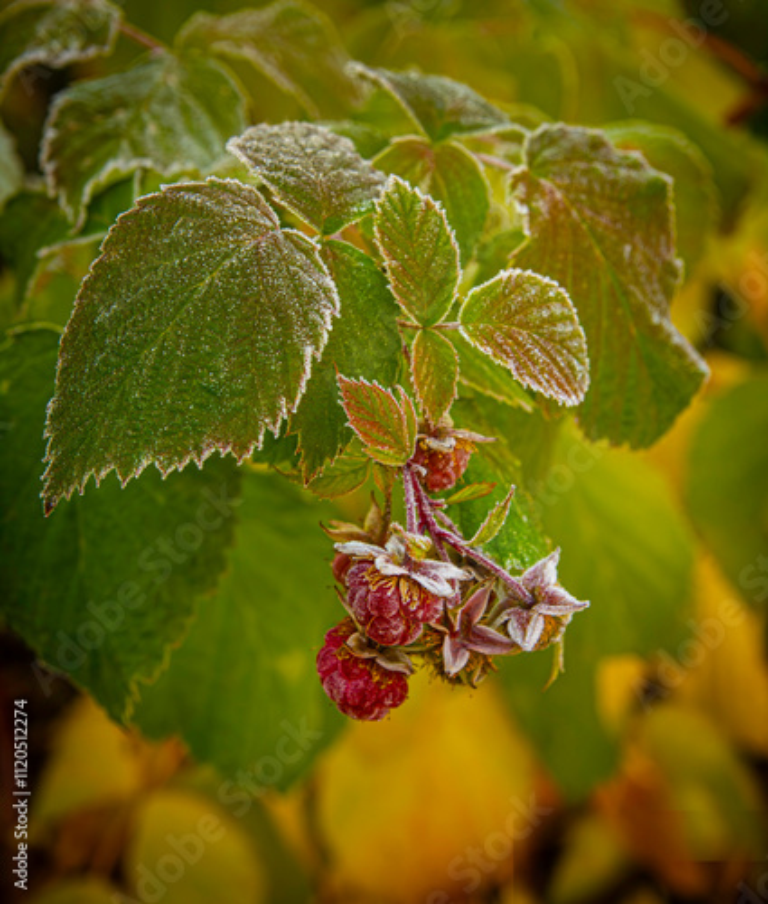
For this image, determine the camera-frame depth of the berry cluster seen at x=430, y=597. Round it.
21 centimetres

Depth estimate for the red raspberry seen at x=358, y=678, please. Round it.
22 centimetres

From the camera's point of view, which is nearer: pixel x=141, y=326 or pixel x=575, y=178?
pixel x=141, y=326

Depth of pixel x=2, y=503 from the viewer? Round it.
29 centimetres

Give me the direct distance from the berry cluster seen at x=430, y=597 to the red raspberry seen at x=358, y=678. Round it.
2 centimetres

